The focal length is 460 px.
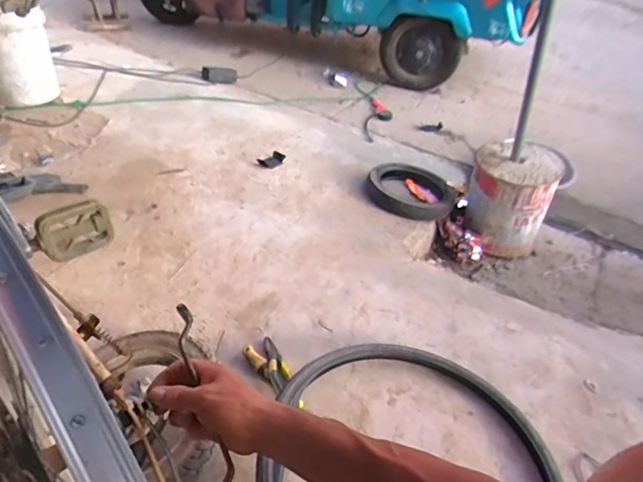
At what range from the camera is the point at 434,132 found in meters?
2.48

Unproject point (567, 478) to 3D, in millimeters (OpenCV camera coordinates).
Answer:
(497, 480, 929)

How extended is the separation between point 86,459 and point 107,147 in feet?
5.94

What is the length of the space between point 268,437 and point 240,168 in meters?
1.45

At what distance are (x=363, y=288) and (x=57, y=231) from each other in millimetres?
879

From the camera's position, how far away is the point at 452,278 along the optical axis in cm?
152.2

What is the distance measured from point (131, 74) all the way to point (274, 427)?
8.596 ft

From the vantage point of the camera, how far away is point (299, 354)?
1.10 metres

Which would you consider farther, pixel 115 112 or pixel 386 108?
pixel 386 108

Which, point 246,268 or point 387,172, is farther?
point 387,172

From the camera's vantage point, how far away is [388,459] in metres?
0.45

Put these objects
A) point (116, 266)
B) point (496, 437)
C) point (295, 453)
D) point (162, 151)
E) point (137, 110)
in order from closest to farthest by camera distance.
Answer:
point (295, 453), point (496, 437), point (116, 266), point (162, 151), point (137, 110)

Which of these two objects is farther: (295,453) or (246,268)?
(246,268)

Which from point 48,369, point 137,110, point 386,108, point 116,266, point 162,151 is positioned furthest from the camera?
point 386,108

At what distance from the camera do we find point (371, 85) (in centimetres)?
282.0

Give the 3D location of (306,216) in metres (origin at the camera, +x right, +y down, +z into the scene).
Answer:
(-0.053, -0.086, 1.607)

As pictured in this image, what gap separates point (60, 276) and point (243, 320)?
0.49 meters

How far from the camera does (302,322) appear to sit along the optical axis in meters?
1.19

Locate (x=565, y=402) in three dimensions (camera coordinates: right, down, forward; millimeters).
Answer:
(567, 374, 1068)

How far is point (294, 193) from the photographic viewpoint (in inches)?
67.78

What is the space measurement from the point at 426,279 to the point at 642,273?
0.92 metres

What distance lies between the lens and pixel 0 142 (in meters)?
1.71

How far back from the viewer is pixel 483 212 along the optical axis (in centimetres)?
167.1
